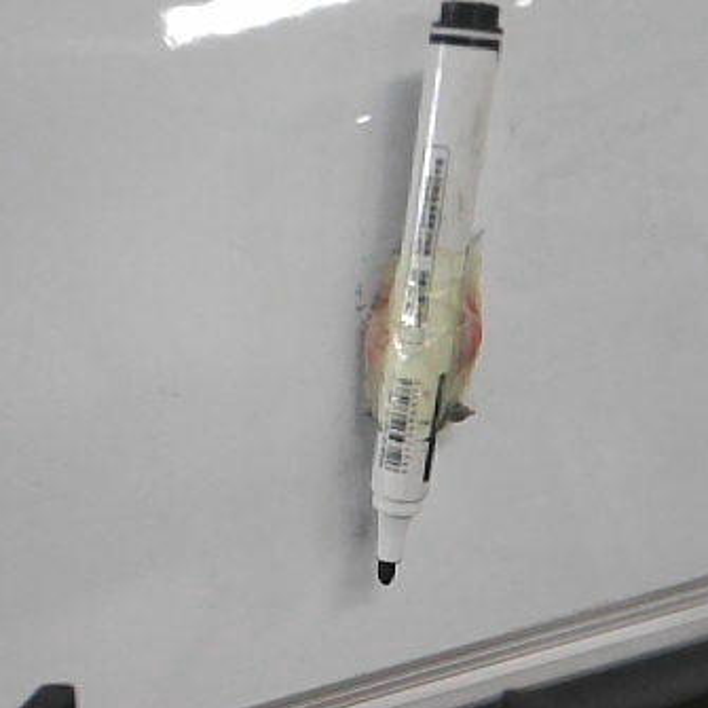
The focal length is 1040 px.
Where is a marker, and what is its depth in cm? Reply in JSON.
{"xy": [425, 370], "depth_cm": 24.4}
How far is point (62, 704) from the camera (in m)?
0.10
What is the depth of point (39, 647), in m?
0.28
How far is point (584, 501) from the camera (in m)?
0.29
